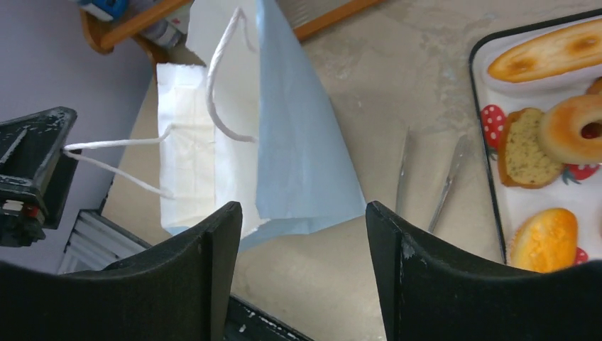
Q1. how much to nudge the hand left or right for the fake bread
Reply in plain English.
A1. In the left-right direction, the fake bread is displaced from the claw by 28.8 centimeters to the right.

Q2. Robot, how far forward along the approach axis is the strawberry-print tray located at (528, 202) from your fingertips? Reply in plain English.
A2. In the gripper's forward direction, the gap from the tips to the strawberry-print tray measures 14.7 centimeters.

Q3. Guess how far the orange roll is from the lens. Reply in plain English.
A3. From where the picture was taken, the orange roll is about 36.2 centimeters away.

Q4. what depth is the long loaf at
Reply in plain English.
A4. The distance from the camera to the long loaf comes out to 38.1 centimeters.

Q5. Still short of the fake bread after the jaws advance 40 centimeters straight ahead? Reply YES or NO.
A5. NO

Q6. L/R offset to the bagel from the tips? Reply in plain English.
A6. The lateral offset of the bagel from the gripper fingertips is 31.2 centimeters to the right.

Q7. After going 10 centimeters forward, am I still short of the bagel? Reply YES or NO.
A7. YES

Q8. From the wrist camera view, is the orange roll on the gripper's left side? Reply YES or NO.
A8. NO

